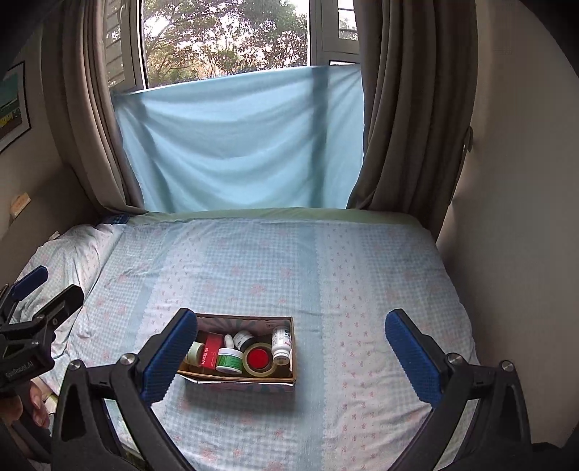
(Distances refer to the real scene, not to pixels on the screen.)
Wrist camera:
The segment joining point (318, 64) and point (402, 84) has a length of 39.0cm.
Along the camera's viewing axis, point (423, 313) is 59.4cm out.
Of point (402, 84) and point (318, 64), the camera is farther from point (318, 64).
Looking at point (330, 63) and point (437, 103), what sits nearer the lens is point (437, 103).
